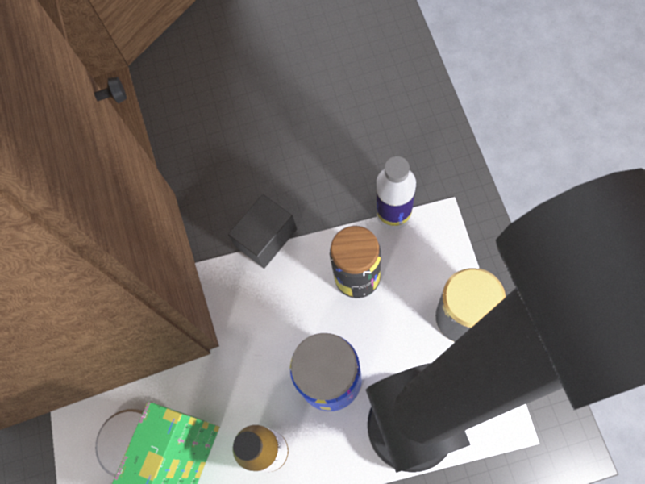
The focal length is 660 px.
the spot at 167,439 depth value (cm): 68.2
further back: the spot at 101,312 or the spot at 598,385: spot at 101,312
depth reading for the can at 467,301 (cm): 77.9
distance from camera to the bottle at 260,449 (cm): 69.7
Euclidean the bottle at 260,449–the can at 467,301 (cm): 29.3
